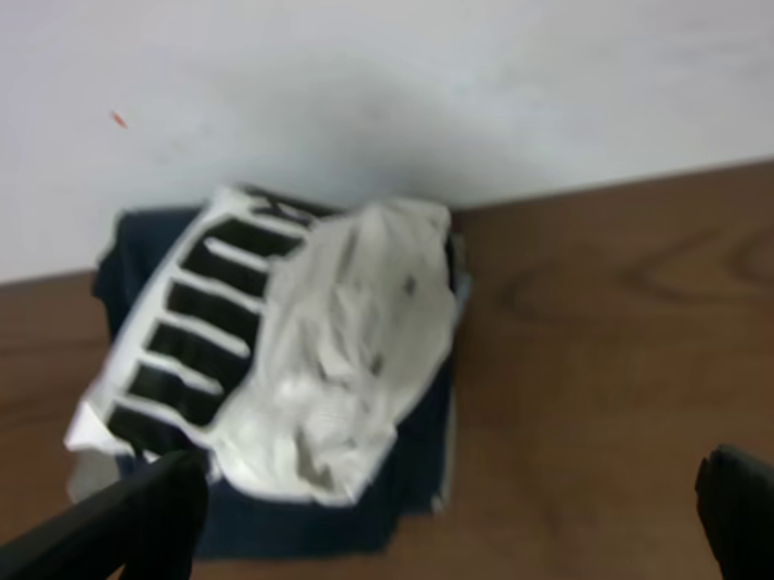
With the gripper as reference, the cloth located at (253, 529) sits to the left.
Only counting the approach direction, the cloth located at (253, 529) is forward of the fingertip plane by 6.5 in.
